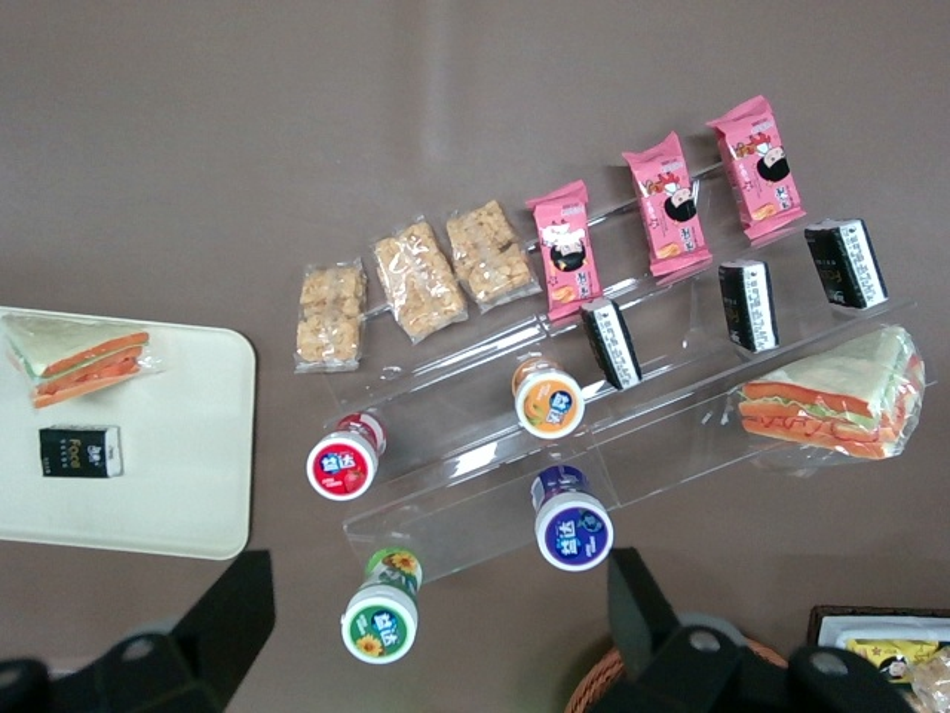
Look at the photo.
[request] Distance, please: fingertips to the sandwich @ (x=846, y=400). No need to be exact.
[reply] 347 millimeters
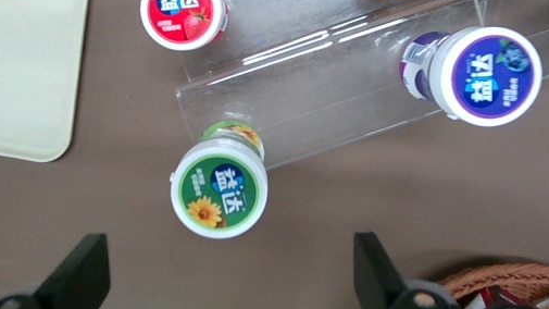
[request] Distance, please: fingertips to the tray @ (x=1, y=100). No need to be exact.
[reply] 421 millimeters
